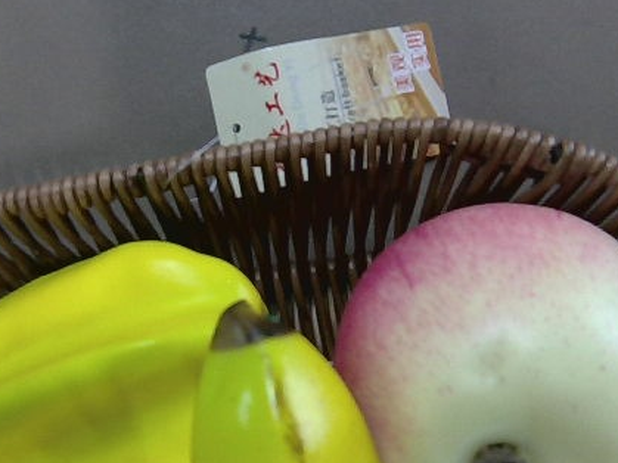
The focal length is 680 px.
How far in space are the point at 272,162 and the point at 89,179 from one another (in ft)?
0.157

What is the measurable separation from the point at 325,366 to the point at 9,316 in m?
0.089

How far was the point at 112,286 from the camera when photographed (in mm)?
170

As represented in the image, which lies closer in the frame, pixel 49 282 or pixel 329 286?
pixel 49 282

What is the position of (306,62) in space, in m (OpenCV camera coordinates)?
(-0.001, -0.052, 0.211)

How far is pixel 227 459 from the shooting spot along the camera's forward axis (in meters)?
0.122

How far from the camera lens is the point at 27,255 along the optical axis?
0.192m

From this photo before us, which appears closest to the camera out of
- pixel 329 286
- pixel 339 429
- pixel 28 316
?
pixel 339 429

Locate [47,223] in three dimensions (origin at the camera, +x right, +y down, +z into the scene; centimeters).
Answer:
(-7.1, -0.2, 18.4)

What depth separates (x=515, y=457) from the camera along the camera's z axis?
134 mm

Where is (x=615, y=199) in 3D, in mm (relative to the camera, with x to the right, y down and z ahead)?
(78, -8, 176)

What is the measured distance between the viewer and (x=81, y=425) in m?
0.155

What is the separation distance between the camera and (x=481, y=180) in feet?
0.601

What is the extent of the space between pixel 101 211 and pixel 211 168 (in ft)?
0.107

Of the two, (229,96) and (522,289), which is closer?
(522,289)

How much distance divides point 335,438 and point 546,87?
0.476 ft

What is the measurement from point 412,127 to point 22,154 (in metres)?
0.133

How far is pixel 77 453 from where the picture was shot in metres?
0.155

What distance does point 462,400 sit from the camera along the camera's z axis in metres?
0.134

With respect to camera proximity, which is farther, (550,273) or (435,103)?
(435,103)

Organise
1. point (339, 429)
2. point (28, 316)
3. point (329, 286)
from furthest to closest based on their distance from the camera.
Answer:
point (329, 286), point (28, 316), point (339, 429)

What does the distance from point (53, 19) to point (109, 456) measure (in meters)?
0.147

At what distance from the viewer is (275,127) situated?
0.686 ft
